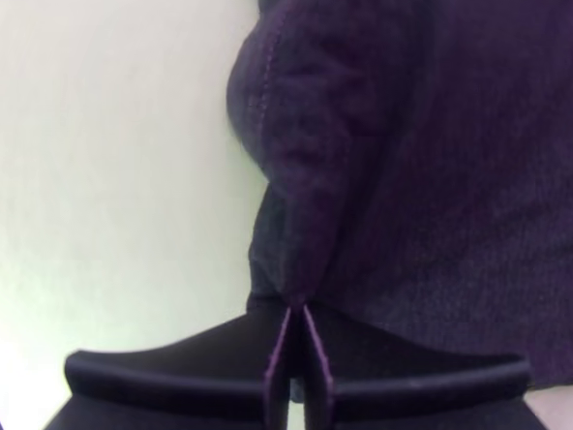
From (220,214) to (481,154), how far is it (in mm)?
102

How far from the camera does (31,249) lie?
0.132 m

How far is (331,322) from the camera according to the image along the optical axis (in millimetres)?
77

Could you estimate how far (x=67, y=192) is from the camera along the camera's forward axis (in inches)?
4.99

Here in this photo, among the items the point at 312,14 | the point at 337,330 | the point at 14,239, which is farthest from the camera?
the point at 14,239

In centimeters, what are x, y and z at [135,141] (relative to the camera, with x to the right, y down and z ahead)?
(-6.0, -2.9, 12.1)

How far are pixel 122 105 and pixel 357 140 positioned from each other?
9.5cm

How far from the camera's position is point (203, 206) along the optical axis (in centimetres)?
11.9

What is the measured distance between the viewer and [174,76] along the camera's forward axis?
11.8 centimetres

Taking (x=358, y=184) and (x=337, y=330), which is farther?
(x=358, y=184)

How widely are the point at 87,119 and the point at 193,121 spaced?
0.053 metres

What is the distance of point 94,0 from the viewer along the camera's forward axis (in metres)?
0.122

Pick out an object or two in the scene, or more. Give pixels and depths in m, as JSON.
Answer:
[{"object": "shirt", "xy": [455, 194], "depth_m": 0.115}]

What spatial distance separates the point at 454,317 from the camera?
4.65 inches

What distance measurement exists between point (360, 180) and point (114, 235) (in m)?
0.099

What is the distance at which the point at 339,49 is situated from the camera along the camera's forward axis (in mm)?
105

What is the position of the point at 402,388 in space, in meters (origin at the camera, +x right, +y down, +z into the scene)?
(0.015, 0.022, 0.037)

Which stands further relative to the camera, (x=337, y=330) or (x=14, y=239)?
(x=14, y=239)
